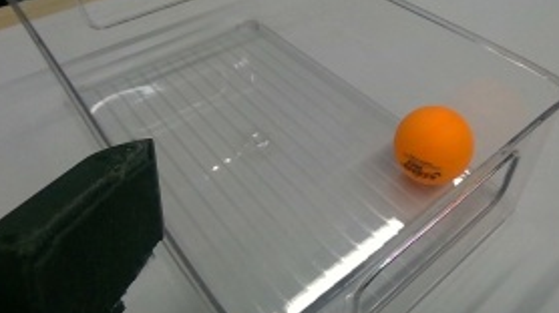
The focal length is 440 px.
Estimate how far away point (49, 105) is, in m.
0.293
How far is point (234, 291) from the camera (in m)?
0.198
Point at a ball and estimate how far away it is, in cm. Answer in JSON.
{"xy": [433, 147], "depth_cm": 21.0}
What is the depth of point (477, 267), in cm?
20.8
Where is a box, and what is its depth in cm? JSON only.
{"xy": [292, 135], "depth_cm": 26.8}
